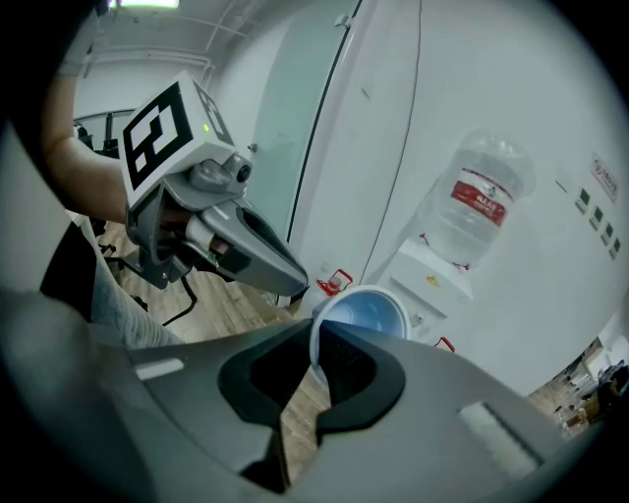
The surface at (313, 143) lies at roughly 53.5 cm from the camera.
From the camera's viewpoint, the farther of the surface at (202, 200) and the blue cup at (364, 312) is the blue cup at (364, 312).
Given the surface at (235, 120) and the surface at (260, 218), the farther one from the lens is the surface at (235, 120).
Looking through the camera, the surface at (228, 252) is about 9.2 cm away.
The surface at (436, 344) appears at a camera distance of 53.1 cm.
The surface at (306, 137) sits 55.7 cm from the camera.
